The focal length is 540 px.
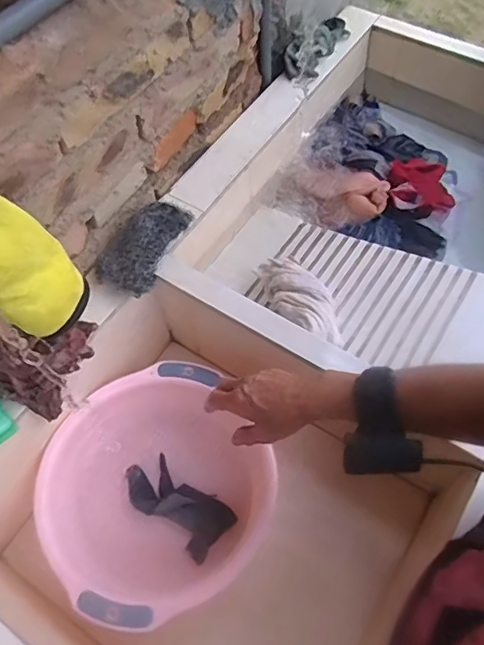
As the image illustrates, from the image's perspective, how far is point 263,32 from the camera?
91.3cm

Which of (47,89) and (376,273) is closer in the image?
(47,89)

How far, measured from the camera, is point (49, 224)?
62.5 cm

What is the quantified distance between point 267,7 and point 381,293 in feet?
1.681

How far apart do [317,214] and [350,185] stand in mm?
86

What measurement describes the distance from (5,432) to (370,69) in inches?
40.58

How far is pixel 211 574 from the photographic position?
65.4cm

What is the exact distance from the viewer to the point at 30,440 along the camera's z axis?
2.390 ft

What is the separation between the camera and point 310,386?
0.528m

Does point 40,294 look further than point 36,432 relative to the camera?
No

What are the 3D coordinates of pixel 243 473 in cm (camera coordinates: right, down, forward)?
(0.2, 21.5, 76.0)

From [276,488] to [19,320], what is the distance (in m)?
0.406

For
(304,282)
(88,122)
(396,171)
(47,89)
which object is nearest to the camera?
(47,89)

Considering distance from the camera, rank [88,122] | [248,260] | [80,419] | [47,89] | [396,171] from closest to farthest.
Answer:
[47,89], [88,122], [80,419], [248,260], [396,171]

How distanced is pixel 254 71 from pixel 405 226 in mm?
372

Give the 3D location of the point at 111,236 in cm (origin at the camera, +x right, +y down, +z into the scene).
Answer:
(-18.0, -11.8, 74.0)

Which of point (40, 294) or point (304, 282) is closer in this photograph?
point (40, 294)

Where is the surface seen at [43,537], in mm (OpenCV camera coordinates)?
(-234, 253, 635)

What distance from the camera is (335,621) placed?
2.213 feet

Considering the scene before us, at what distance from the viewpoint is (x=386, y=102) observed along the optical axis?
1.173m

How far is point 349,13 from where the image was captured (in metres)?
1.104

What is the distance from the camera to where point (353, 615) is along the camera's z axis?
67.5 centimetres

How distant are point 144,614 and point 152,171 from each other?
565 mm
